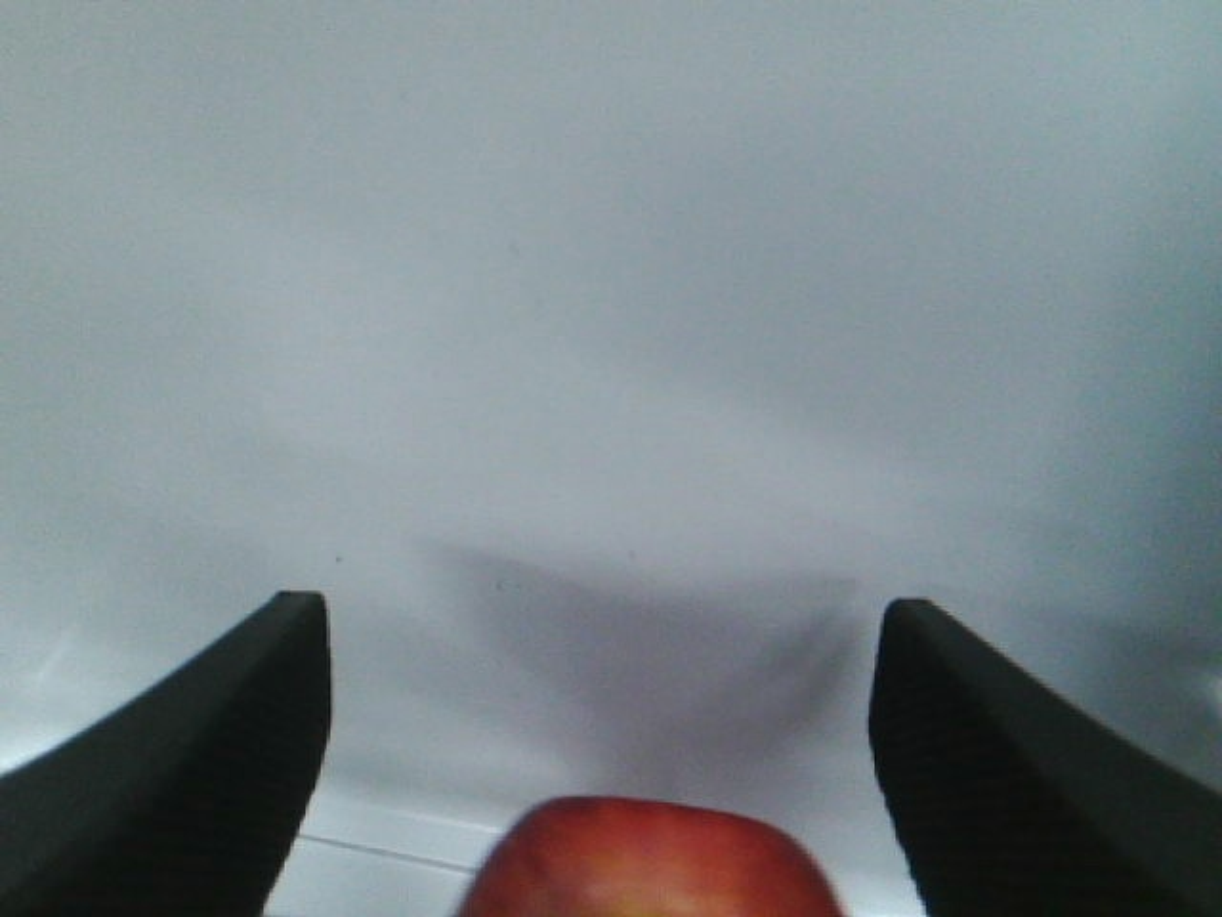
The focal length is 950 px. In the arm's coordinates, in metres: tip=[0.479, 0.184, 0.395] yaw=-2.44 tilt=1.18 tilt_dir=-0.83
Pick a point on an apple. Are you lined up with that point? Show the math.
Apple: at (650, 862)
Going straight down, the gripper lands at: (630, 825)
Offset right in the image ≈ 0.003 m
Offset up in the image ≈ -0.006 m
Image right, in the arm's axes = (cos(yaw), sin(yaw)) = (cos(-2.44), sin(-2.44)) = (-0.764, -0.645)
Image up, in the arm's axes = (-sin(yaw), cos(yaw)) = (0.645, -0.764)
Move = offset right × image right + offset up × image up = 0.003 × (-0.764, -0.645) + (-0.006) × (0.645, -0.764) = (-0.006, 0.003) m
Target = tip + move = (0.479, 0.184) + (-0.006, 0.003) = (0.473, 0.187) m
Length of the move = √((-0.006)² + 0.003²) = 0.007 m
Lined up (within 0.02 m)? 0.007 < 0.02, so yes
